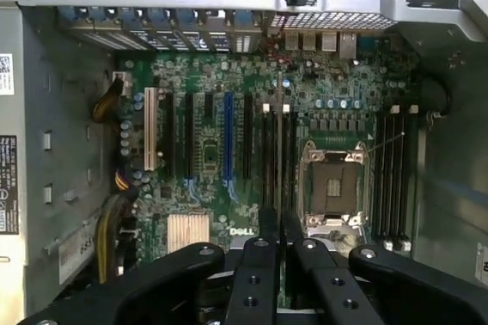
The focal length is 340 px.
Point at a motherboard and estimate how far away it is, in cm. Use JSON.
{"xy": [289, 126], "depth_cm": 36.3}
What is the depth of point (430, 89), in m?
0.348
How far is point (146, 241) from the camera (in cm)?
36.7
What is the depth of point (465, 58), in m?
0.293
